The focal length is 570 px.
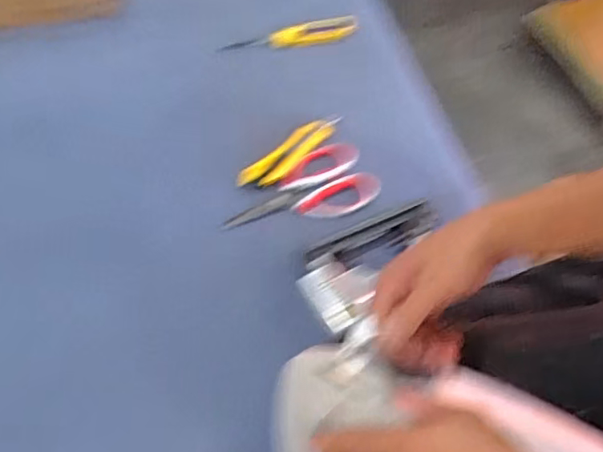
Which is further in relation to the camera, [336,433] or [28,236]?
[28,236]

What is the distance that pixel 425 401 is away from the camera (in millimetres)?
406

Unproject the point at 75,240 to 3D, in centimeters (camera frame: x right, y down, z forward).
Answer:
(-31.3, 2.1, 80.6)

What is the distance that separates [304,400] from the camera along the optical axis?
1.434 ft

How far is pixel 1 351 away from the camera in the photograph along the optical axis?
808 mm

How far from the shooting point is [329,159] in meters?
0.777

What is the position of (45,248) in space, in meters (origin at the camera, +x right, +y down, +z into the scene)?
(-0.355, 0.031, 0.806)

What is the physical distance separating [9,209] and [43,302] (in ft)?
0.446

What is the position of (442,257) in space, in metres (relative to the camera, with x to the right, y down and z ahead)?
(0.107, 0.024, 0.433)

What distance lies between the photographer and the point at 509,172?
181.4cm

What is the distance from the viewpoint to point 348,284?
2.091 ft

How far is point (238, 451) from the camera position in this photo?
0.749 metres

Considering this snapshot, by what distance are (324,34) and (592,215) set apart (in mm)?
585

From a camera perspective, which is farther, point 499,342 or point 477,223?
point 499,342

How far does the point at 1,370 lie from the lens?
0.805 meters

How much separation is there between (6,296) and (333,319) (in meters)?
0.486

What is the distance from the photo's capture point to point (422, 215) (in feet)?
2.334

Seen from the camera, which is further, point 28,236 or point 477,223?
point 28,236

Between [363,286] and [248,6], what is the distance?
2.276 feet

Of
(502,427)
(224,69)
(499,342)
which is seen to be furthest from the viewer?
(224,69)

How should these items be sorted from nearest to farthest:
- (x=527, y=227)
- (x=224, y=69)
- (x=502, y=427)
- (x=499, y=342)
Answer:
(x=502, y=427) < (x=527, y=227) < (x=499, y=342) < (x=224, y=69)

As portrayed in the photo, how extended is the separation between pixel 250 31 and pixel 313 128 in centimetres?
46.9

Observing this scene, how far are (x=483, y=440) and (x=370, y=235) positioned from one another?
36.3cm
